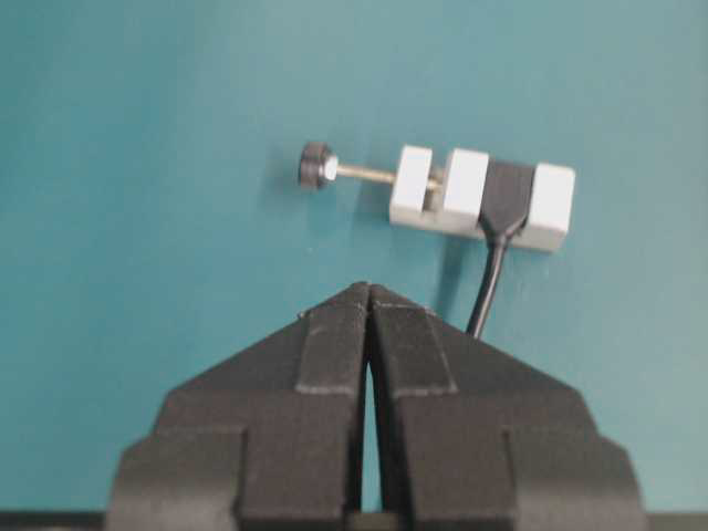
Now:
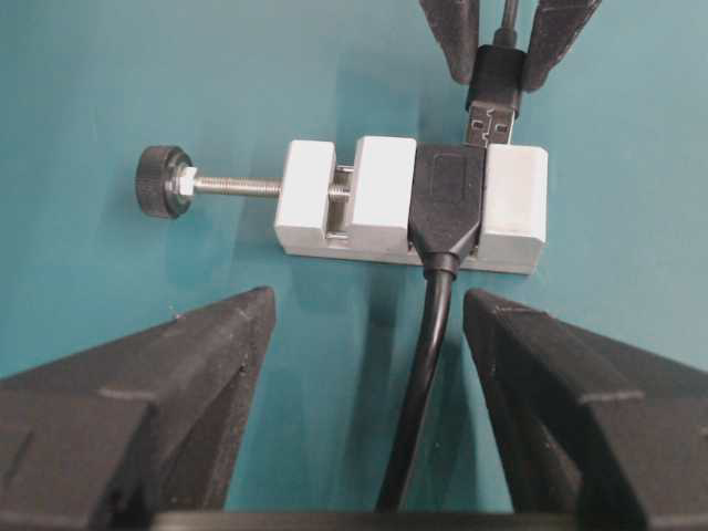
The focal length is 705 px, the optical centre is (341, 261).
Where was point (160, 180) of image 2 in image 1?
[316, 166]
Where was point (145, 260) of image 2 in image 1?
[292, 217]
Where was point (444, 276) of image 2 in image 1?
[500, 248]
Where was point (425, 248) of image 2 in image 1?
[489, 229]
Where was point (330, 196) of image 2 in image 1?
[427, 188]
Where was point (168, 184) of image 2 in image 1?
[321, 169]
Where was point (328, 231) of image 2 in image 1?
[422, 212]
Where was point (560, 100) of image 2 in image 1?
[588, 130]
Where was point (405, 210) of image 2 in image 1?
[478, 203]
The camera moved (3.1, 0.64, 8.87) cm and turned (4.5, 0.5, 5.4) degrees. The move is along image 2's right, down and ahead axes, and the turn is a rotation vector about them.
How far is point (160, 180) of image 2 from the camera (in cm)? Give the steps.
Same point in image 1: (316, 166)
Lens distortion: small
Corrected for the turn = (316, 166) rotated by (-4.5, -0.5, -5.4) degrees = (304, 225)
Disparity in x = 304 - 160 = 144 px
Pixels from centre = 304 - 341 = -37 px
Depth = (focal length * move right - pixels from centre * move ahead) / disparity = (705 * 3.1 - (-37) * 8.87) / 144 = (2185.5 - (-328.19)) / 144 = 2513.69 / 144 = 17.5 cm
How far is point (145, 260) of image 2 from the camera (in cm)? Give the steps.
Same point in image 1: (292, 217)
Lens distortion: small
Corrected for the turn = (292, 217) rotated by (-4.5, -0.5, -5.4) degrees = (285, 277)
Disparity in x = 285 - 145 = 140 px
Pixels from centre = 285 - 341 = -56 px
Depth = (focal length * move right - pixels from centre * move ahead) / disparity = (705 * 3.1 - (-56) * 8.87) / 140 = (2185.5 - (-496.72)) / 140 = 2682.22 / 140 = 19.2 cm
